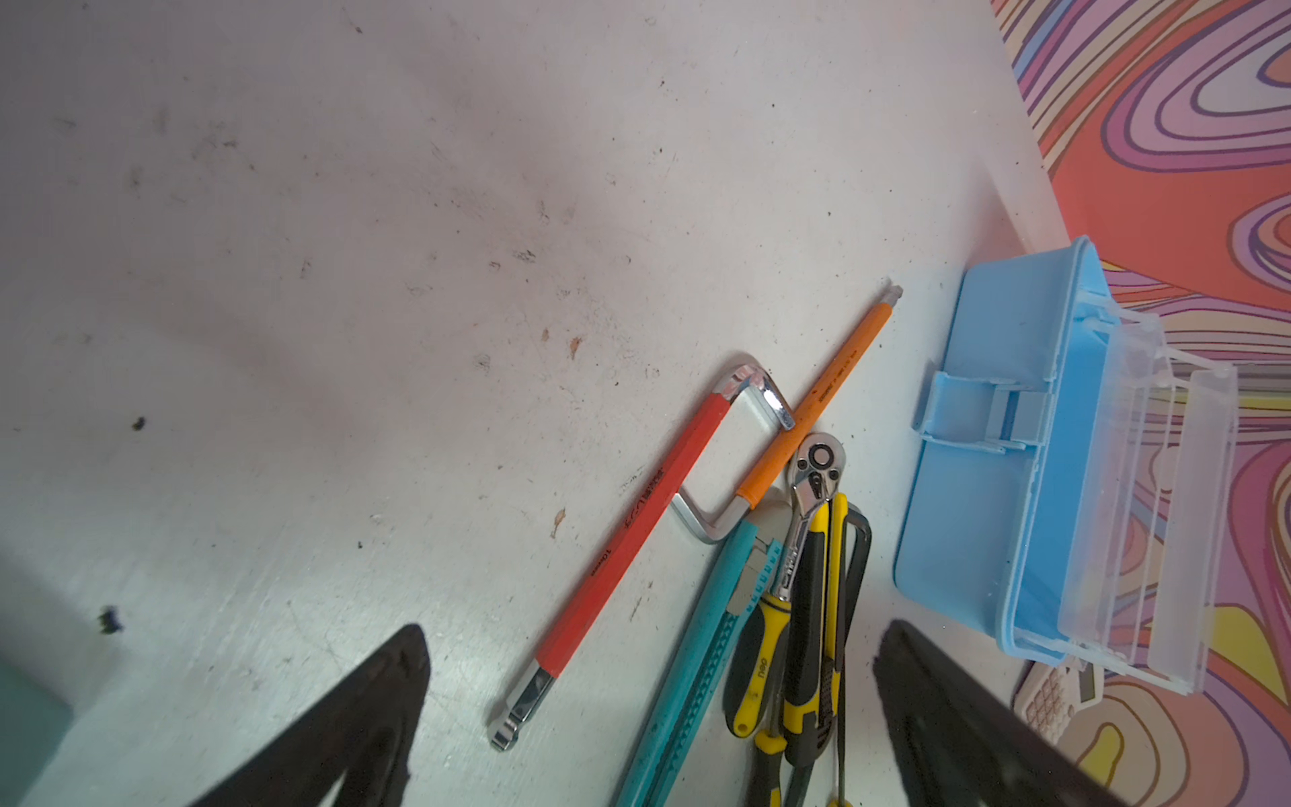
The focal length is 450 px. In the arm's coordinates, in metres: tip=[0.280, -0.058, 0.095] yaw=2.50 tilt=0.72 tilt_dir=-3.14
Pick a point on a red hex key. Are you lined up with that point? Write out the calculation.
Red hex key: at (629, 539)
Spot straight below the gripper: (506, 534)
Offset right in the image ≈ 0.047 m
Offset up in the image ≈ -0.008 m
Image right, in the arm's axes = (cos(yaw), sin(yaw)) = (cos(2.50), sin(2.50)) = (-0.801, 0.598)
Image up, in the arm's axes = (-sin(yaw), cos(yaw)) = (-0.598, -0.801)
Move = offset right × image right + offset up × image up = 0.047 × (-0.801, 0.598) + (-0.008) × (-0.598, -0.801) = (-0.033, 0.035) m
New position = tip + move = (0.280, -0.058) + (-0.033, 0.035) = (0.247, -0.023) m
Distance to move = √((-0.033)² + 0.035²) = 0.048 m
Lined up (within 0.02 m)? 0.048 ≥ 0.02, so no
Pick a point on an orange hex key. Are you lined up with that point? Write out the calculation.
Orange hex key: at (817, 405)
Spot straight below the gripper: (506, 534)
Offset right in the image ≈ 0.170 m
Offset up in the image ≈ 0.037 m
Image right, in the arm's axes = (cos(yaw), sin(yaw)) = (cos(2.50), sin(2.50)) = (-0.801, 0.598)
Image up, in the arm's axes = (-sin(yaw), cos(yaw)) = (-0.598, -0.801)
Move = offset right × image right + offset up × image up = 0.170 × (-0.801, 0.598) + 0.037 × (-0.598, -0.801) = (-0.158, 0.072) m
New position = tip + move = (0.280, -0.058) + (-0.158, 0.072) = (0.122, 0.014) m
Distance to move = √((-0.158)² + 0.072²) = 0.174 m
Lined up (within 0.02 m)? 0.174 ≥ 0.02, so no
